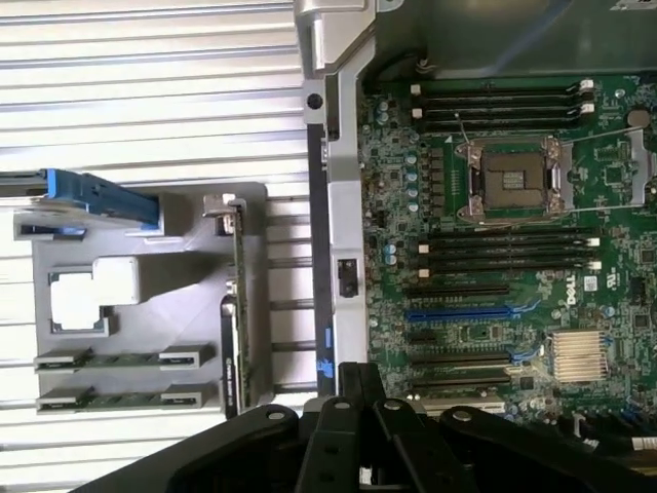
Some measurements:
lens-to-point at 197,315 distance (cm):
37
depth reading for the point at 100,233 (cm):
37
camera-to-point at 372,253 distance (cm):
36
